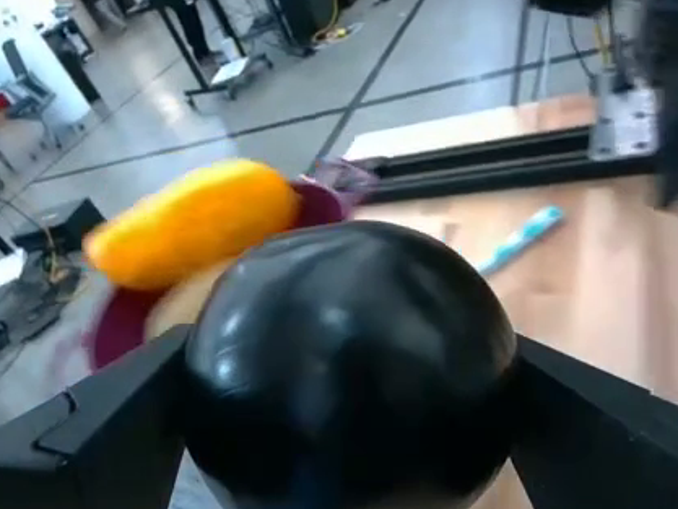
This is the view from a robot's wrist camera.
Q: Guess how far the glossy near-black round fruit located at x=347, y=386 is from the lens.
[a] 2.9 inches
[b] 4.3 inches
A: a
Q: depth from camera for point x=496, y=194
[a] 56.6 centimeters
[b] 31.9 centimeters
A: a
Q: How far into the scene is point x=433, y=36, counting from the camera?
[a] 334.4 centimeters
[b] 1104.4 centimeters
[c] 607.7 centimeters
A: a
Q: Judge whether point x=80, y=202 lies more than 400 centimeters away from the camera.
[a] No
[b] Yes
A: a
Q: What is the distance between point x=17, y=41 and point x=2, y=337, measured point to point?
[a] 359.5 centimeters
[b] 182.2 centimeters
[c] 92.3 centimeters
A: a
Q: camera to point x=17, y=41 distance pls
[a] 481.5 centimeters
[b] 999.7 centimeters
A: a
